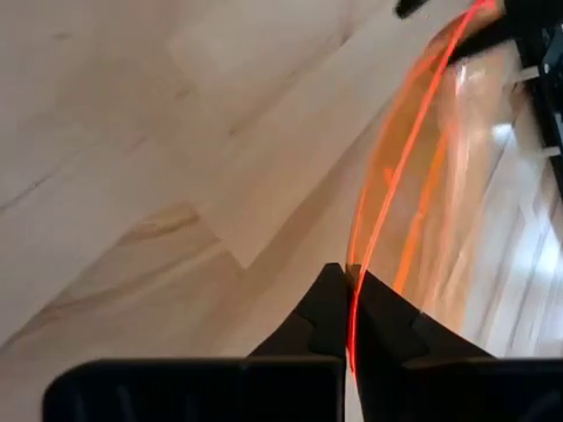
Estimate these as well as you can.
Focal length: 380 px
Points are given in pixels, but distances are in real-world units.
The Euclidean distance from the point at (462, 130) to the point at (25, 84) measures 29.7 centimeters.
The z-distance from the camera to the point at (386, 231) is 23.6 centimeters.
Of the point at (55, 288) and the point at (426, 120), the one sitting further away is the point at (426, 120).
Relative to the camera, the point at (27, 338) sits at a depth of 12.1 centimeters.
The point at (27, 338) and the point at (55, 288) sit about 1.6 centimeters from each other.
